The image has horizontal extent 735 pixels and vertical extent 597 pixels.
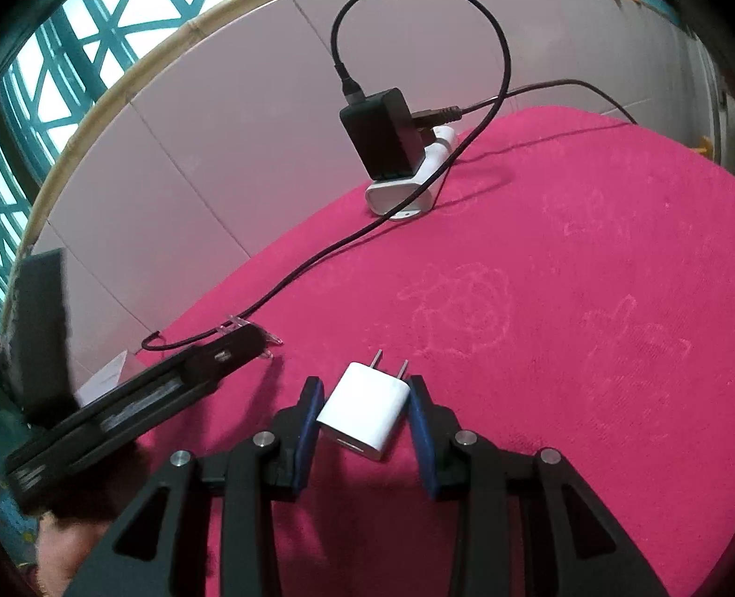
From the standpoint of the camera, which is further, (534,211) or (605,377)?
(534,211)

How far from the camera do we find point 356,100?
0.549ft

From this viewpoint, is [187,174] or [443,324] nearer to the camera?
[443,324]

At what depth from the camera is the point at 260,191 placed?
0.906ft

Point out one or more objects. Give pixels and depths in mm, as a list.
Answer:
- pink cloth (577,320): 105 mm

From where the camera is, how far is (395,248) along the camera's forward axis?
200mm

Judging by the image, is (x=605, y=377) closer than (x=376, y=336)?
Yes

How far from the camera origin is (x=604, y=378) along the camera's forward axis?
84mm

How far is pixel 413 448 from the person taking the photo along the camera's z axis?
0.350ft

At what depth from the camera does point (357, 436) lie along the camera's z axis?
89 millimetres

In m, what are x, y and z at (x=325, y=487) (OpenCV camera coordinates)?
(-0.019, 0.085, 0.110)

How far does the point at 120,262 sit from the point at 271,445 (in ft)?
1.134

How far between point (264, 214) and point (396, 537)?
0.306 m

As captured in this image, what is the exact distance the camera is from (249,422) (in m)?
0.155

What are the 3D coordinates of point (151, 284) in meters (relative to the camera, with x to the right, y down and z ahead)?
(-0.271, -0.020, 0.288)

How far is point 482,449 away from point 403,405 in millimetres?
41

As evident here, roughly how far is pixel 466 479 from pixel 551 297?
10.0 centimetres

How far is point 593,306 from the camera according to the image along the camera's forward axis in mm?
105
